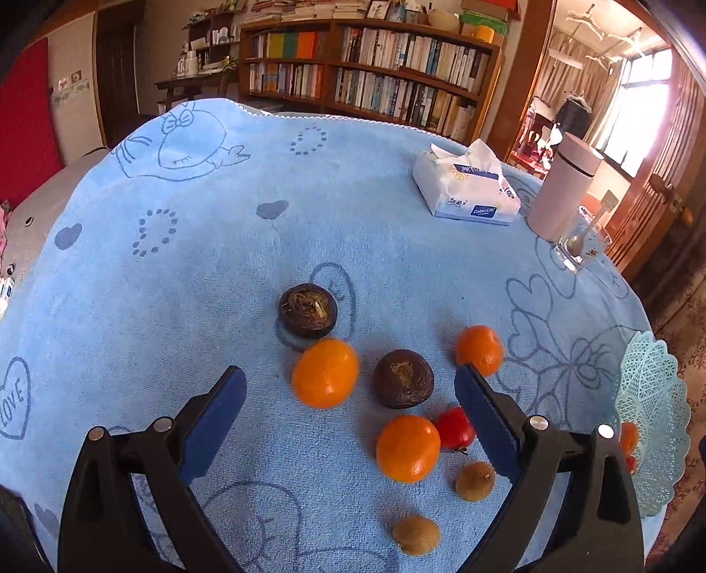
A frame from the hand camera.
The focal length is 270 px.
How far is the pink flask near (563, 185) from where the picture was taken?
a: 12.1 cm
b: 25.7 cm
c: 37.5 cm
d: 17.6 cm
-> b
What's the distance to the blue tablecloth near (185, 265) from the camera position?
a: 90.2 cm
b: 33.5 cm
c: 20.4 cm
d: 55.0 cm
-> c
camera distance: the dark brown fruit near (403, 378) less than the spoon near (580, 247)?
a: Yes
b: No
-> a
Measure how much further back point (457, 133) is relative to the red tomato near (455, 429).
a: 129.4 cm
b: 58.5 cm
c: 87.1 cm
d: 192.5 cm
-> c
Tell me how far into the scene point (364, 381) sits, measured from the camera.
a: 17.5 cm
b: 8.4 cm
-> a
